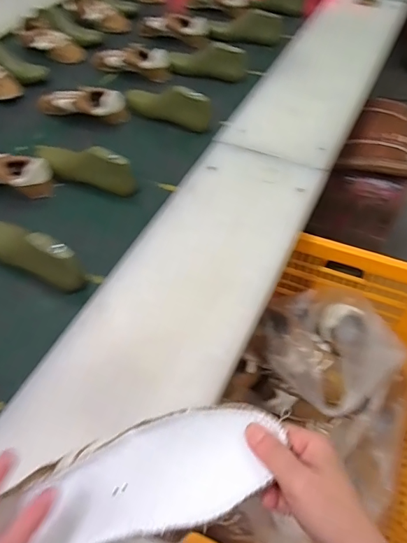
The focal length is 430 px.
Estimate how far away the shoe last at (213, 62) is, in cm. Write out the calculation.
Opposite edges: (169, 54), (248, 65)
Actual size ≈ 21.6 cm
Size in the image = √((248 - 169)² + (65 - 54)²) = 80 px
Distance = focal length · actual size / size in the image = 430 · 21.6 / 80 = 116.1 cm
